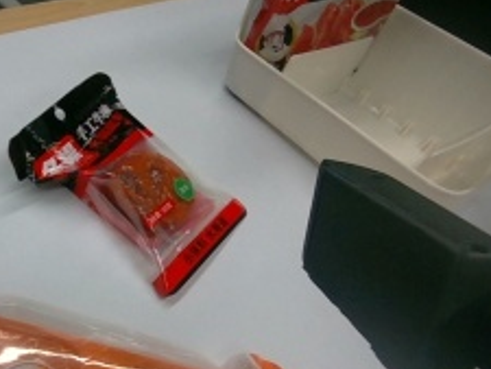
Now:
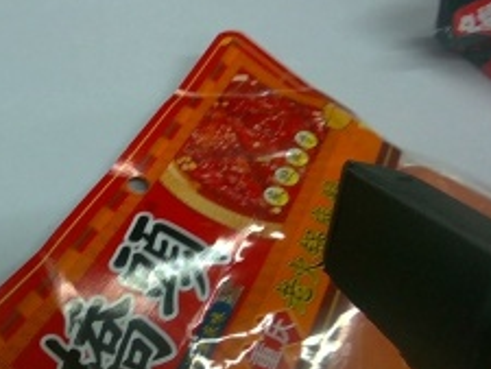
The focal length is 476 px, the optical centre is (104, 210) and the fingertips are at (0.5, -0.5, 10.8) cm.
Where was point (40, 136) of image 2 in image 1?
out of view
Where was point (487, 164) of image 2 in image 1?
[66, 283]
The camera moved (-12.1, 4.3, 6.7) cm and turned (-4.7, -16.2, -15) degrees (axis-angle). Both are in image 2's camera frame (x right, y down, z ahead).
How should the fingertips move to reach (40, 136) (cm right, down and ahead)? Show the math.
Same point in image 1: out of view, so can't triangulate
Depth by eye ≈ 18.2 cm
Right of the camera = (x − centre x) × depth / focal length = (40 − 104) × 18.2 / 476 = -2.4 cm
Down from the camera = (y − centre y) × depth / focal length = (136 − 210) × 18.2 / 476 = -2.8 cm
Offset = (right, down, depth) − fingertips = (-2.4, -2.8, 18.2) − (0.5, -0.5, 10.8) = (-2.9, -2.3, 7.4) cm
Is that point where the fingertips would close? no
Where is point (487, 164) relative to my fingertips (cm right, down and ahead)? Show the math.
Same point in image 1: (66, 283)
Lens distortion: small
Without the rotation = (66, 283) rotated by (4.7, 16.2, 15) degrees = (187, 250)
Disparity in x = 187 − 487 = -300 px
Pixels from centre = 187 − 104 = 83 px
Depth = (focal length × move right − pixels from centre × move ahead) / disparity = (476 × (-12.1) − 83 × 6.7) / (-300) = (-5759.6 − 556.1) / (-300) = -6315.7 / (-300) = 21.1 cm
Right of the camera ≈ 17.2 cm
Down from the camera ≈ -2.0 cm
Offset = (right, down, depth) − fingertips = (17.2, -2.0, 21.1) − (0.5, -0.5, 10.8) = (16.7, -1.5, 10.3) cm
Is that point where the fingertips would close? no
